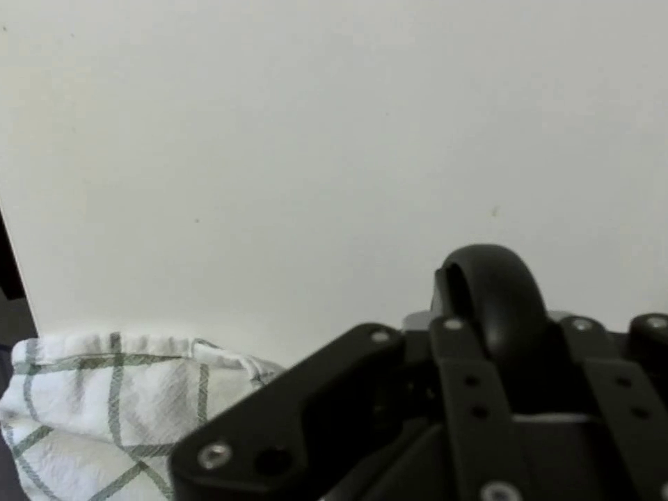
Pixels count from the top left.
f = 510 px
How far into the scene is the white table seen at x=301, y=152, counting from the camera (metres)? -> 0.219 m
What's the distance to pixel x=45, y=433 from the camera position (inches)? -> 9.1 in
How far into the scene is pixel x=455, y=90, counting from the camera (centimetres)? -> 21.5 cm
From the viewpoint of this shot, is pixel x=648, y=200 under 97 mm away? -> No
